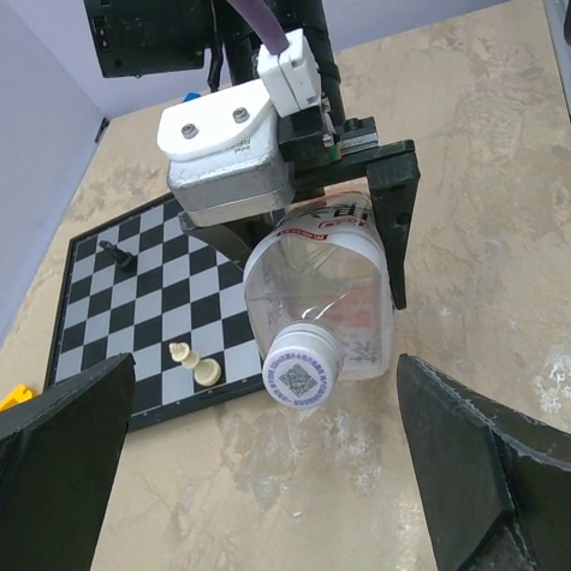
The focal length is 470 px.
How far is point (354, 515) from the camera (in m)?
0.35
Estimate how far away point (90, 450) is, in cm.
11.5
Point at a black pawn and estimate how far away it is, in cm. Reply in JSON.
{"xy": [126, 259], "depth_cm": 57.3}
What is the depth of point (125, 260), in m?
0.57
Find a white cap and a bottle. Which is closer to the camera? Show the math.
White cap: pixel (304, 360), depth ≈ 18.1 cm
Bottle: pixel (319, 297), depth ≈ 22.4 cm
Comparison: 18.1 < 22.4
Answer: white cap
